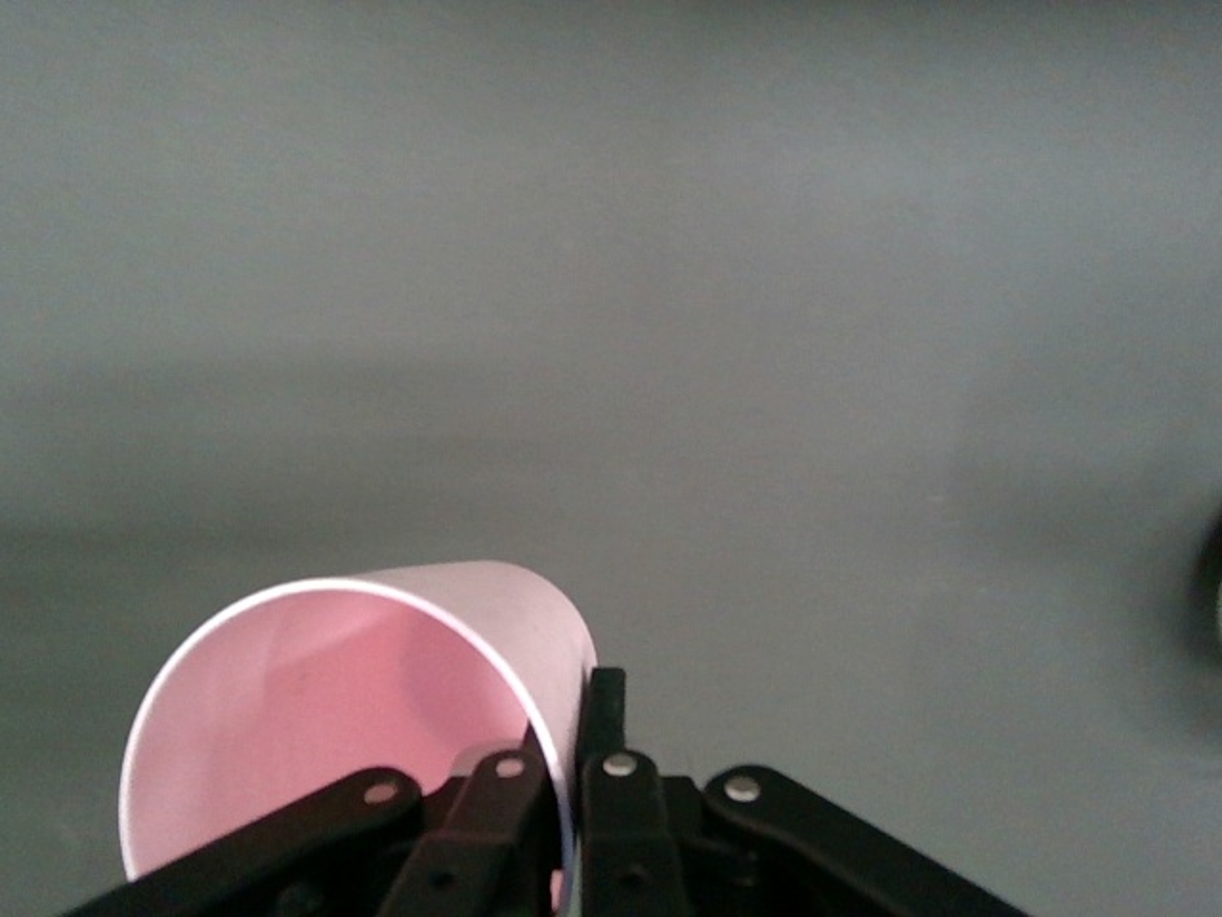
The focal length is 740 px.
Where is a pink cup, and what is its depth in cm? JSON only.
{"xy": [346, 698], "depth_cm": 18.1}
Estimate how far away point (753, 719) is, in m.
0.596
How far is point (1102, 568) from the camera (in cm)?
54.8
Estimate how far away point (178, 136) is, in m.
0.457
